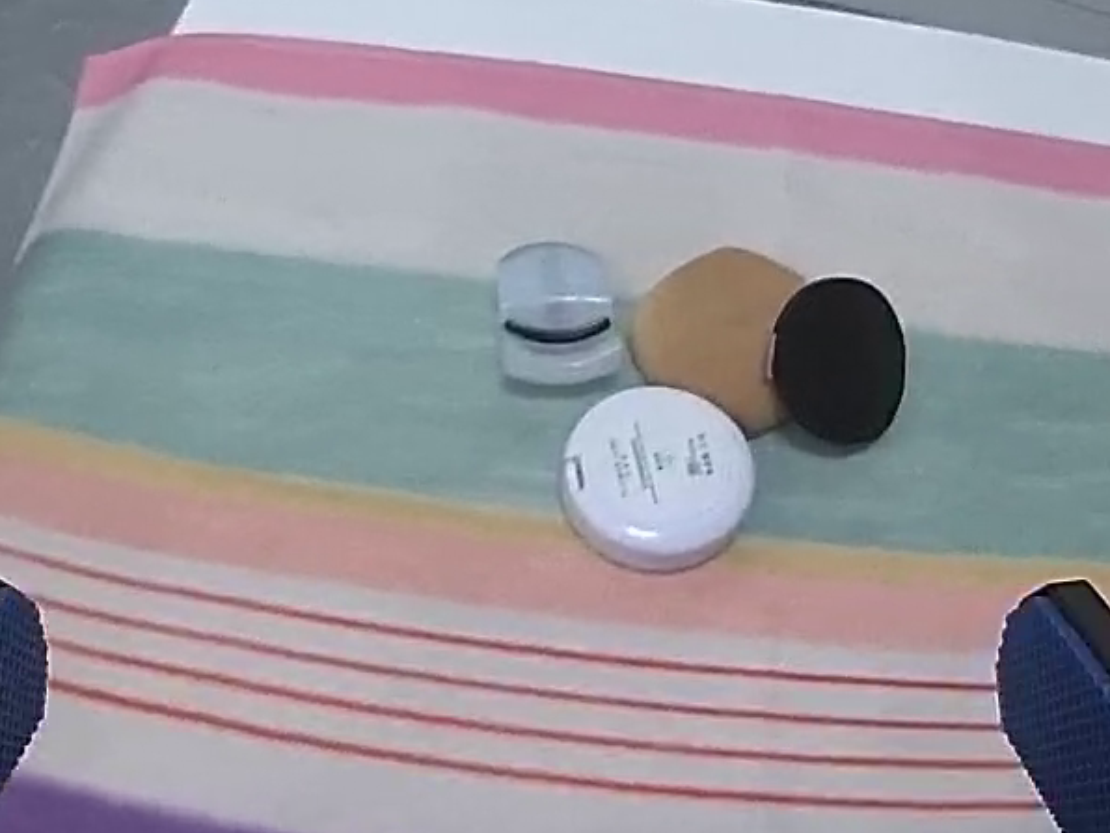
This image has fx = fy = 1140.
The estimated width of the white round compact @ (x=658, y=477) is 5.7 centimeters.
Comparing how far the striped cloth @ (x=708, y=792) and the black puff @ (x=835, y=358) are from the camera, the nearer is the striped cloth.
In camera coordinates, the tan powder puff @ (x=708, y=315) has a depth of 36.4 centimeters.
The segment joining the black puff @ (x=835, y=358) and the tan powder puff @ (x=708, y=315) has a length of 4.5 centimeters.
